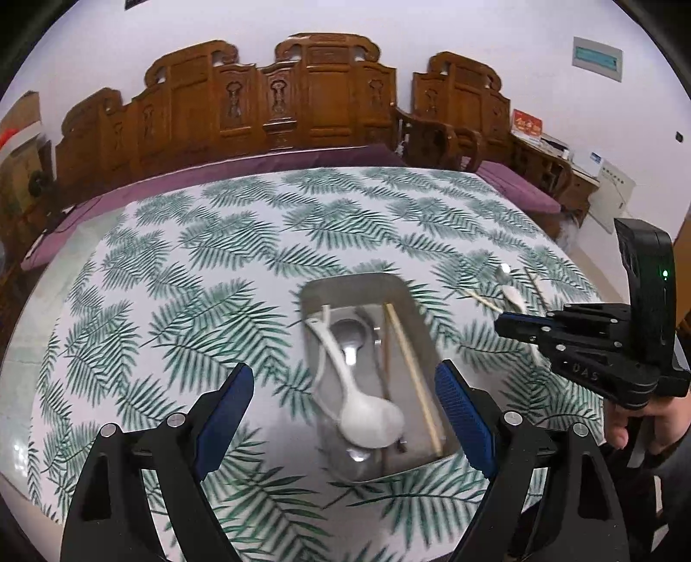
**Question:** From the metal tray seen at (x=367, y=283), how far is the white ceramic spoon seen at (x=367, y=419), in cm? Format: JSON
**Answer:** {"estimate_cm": 15.5}

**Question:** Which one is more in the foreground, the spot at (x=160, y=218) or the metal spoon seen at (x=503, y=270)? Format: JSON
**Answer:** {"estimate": "metal spoon seen at (x=503, y=270)"}

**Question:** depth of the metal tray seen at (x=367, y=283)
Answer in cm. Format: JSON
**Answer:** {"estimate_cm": 31.0}

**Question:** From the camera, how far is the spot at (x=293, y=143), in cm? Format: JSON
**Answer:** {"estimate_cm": 112.9}

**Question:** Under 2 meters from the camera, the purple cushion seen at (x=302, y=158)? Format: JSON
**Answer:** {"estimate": true}

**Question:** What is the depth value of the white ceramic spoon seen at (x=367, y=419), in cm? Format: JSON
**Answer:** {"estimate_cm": 21.6}

